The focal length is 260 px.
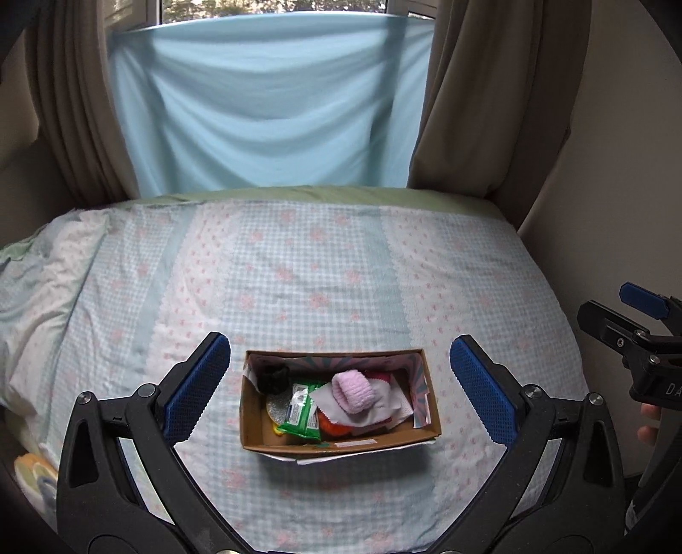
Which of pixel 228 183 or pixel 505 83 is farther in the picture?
pixel 228 183

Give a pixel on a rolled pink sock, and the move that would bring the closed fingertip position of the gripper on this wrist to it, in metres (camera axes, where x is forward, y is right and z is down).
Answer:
[354,391], offset (0.254, 0.020, 0.170)

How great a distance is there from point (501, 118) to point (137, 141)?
1.360 m

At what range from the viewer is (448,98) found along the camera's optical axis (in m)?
0.641

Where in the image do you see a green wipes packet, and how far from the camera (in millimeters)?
(301,416), 380 millimeters

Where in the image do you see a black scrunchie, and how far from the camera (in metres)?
(273,378), 0.425 metres

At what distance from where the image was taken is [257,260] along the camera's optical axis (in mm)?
637

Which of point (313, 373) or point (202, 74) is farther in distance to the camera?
point (202, 74)

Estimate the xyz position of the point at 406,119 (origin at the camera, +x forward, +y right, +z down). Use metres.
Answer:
(0.869, 0.244, -0.542)

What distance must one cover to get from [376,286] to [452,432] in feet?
1.243

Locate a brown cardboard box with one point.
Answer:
(341, 448)

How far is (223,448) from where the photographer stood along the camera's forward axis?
351 millimetres

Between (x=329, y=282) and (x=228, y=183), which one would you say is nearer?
(x=329, y=282)

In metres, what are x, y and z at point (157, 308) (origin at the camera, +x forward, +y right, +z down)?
(0.508, -0.441, 0.109)

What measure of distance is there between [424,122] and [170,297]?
0.913 meters

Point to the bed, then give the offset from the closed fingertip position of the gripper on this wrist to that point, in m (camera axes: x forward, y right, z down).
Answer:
(320,277), offset (0.493, -0.051, -0.001)

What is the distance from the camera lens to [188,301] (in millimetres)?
538

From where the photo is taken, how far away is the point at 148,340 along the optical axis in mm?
452

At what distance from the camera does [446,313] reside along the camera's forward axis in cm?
59.1

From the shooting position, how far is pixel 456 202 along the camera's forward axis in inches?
34.84

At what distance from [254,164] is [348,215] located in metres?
0.465

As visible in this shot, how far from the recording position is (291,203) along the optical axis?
0.778 metres

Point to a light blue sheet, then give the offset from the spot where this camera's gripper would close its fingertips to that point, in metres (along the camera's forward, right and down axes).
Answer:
(269,107), offset (0.647, -0.254, -0.580)
